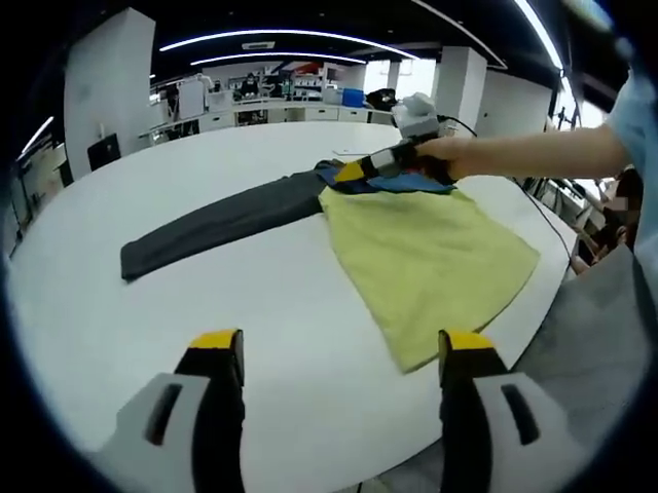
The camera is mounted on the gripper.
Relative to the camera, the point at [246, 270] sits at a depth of 21.3cm.
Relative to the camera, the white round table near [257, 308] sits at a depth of 17.9cm.
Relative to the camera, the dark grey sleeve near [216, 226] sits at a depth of 25.7cm.
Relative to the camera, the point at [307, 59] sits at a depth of 447.6cm.
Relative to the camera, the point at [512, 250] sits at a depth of 28.4cm.
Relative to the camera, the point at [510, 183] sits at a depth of 65.4cm.
